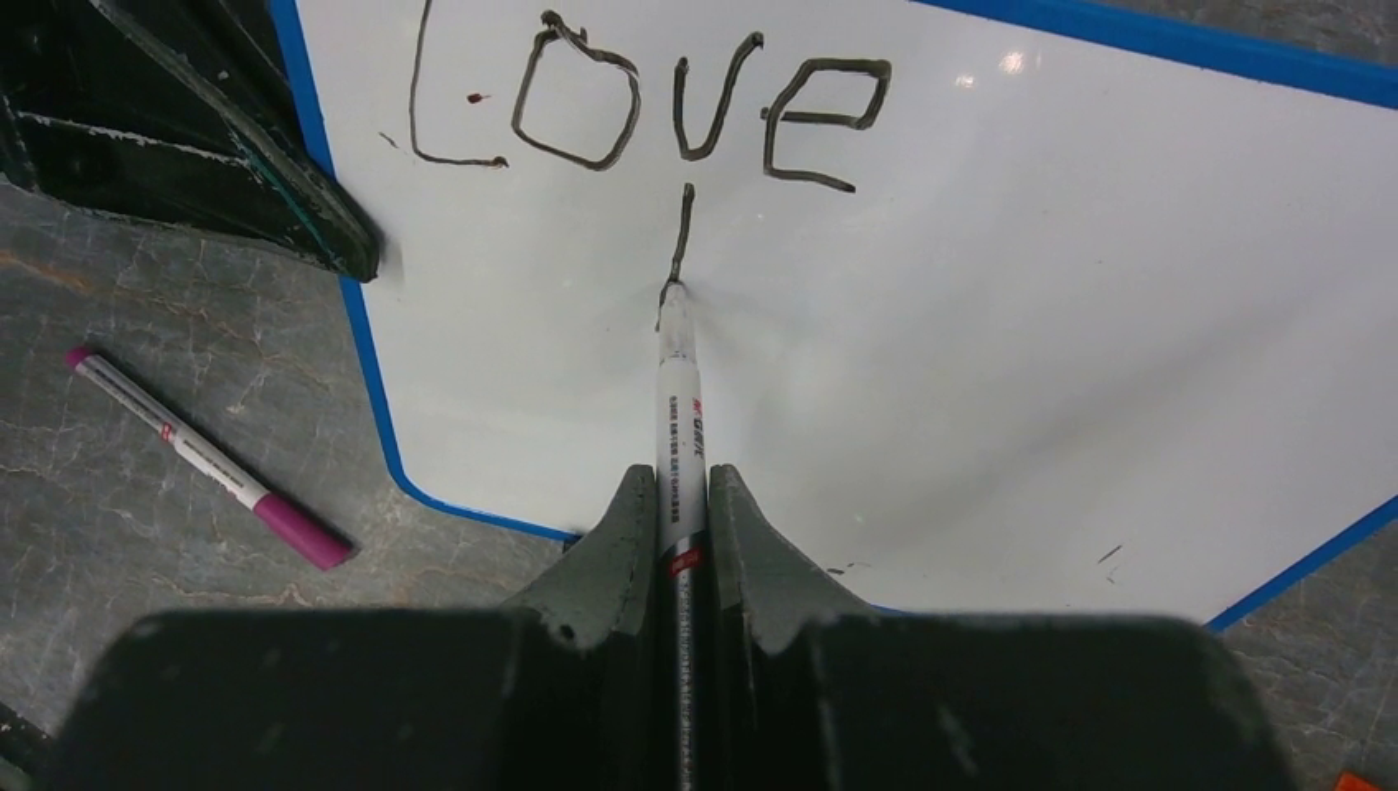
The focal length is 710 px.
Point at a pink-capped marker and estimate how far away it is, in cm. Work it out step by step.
Location: (206, 458)
Edge pixels: (74, 347), (343, 563)
Size in pixels = √((343 − 74)² + (563 − 347)²) = 345 px
Physical size ≈ 14.4 cm
Depth = focal length × physical size / size in pixels = 710 × 14.4 / 345 = 29.6 cm
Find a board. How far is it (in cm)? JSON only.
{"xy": [1022, 330], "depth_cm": 17.2}
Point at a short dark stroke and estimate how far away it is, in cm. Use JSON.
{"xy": [683, 223], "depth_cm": 16.8}
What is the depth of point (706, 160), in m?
0.155
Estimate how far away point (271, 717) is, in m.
0.031
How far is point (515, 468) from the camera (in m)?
0.246
